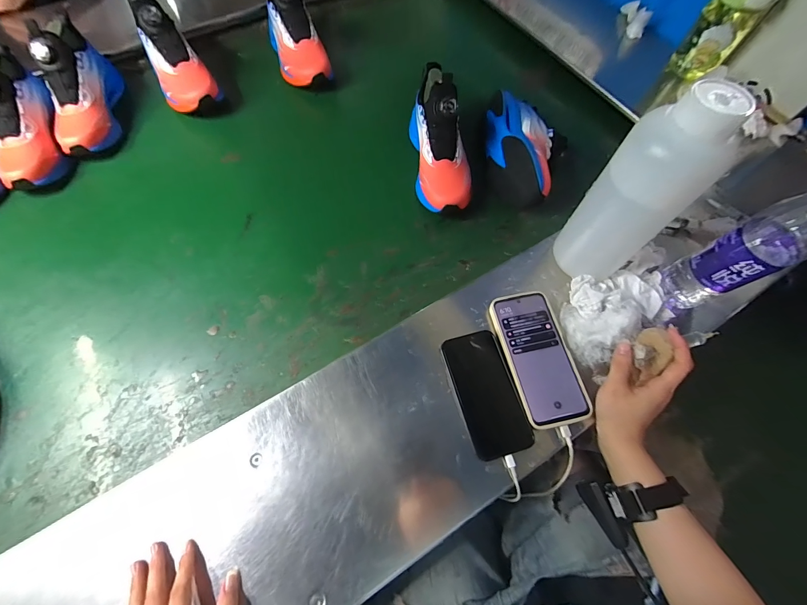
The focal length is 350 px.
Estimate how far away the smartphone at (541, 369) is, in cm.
44.8
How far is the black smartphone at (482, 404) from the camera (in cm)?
43.1
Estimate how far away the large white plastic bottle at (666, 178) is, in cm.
40.3
